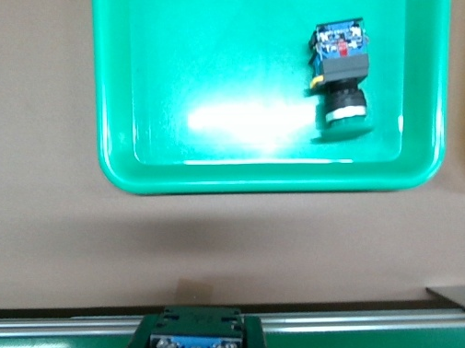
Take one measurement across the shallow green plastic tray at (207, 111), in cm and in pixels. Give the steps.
Physical size ≈ 25.0 cm
Edge pixels: (97, 89), (446, 89)
Apparent size = 446 − 97 = 349 px
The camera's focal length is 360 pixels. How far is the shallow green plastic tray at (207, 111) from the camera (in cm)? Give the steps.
Distance from the camera = focal length × physical size ÷ apparent size = 360 × 25.0 ÷ 349 = 25.8 cm
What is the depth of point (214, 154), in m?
0.281
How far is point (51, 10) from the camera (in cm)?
27.4
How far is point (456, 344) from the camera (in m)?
0.220
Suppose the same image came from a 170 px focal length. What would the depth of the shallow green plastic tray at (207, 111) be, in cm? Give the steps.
Distance from the camera = focal length × physical size ÷ apparent size = 170 × 25.0 ÷ 349 = 12.2 cm
